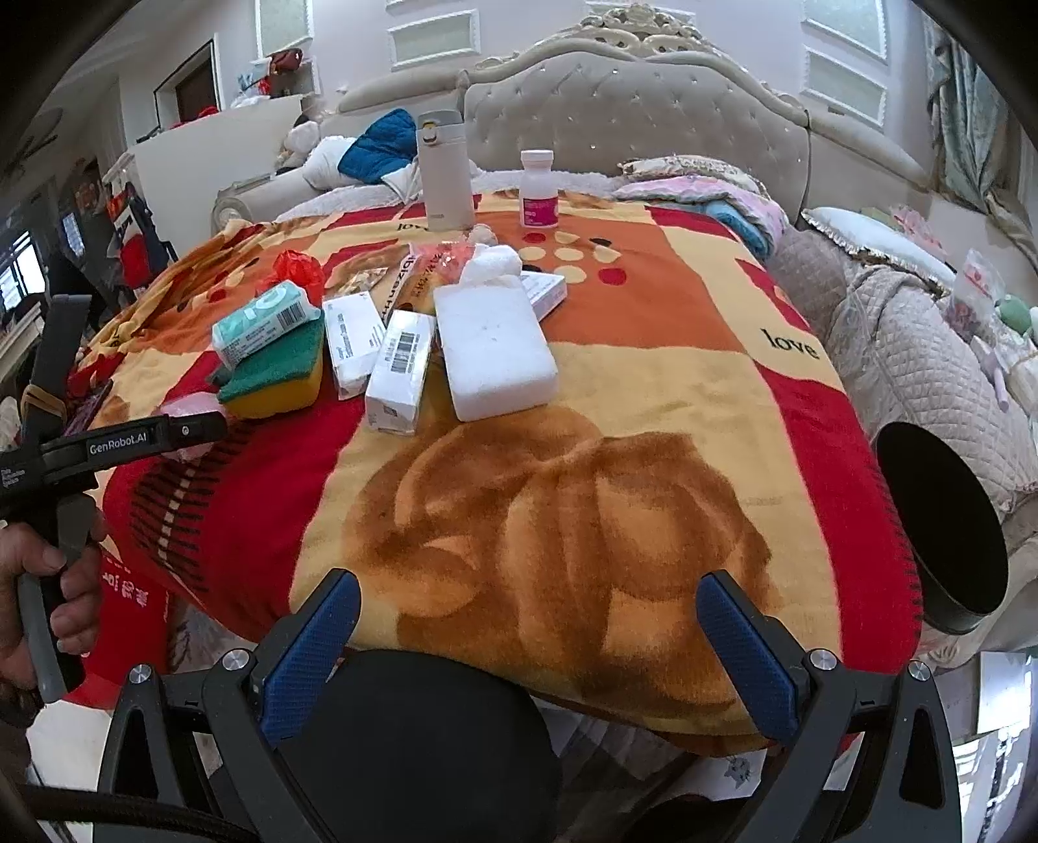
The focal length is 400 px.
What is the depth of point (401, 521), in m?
0.178
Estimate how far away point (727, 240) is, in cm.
45.1
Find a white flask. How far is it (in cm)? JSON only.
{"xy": [445, 169], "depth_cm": 39.3}
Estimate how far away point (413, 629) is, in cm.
15.1
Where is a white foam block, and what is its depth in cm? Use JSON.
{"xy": [495, 350], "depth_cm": 20.9}
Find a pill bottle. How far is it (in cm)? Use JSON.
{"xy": [538, 189], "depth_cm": 41.0}
